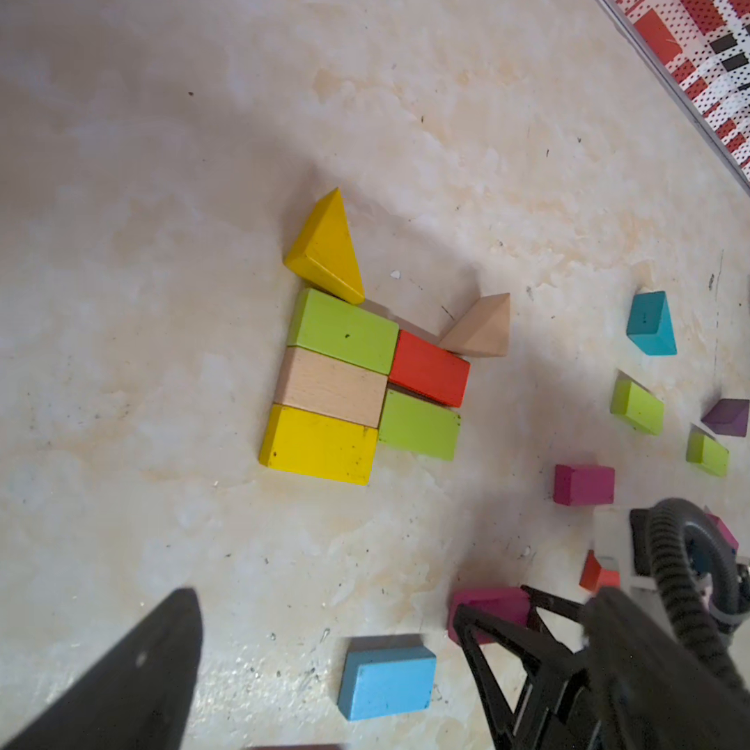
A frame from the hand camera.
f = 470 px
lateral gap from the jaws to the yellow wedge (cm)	left 3.3
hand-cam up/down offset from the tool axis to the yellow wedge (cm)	up 2.3
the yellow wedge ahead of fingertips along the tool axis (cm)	17.3
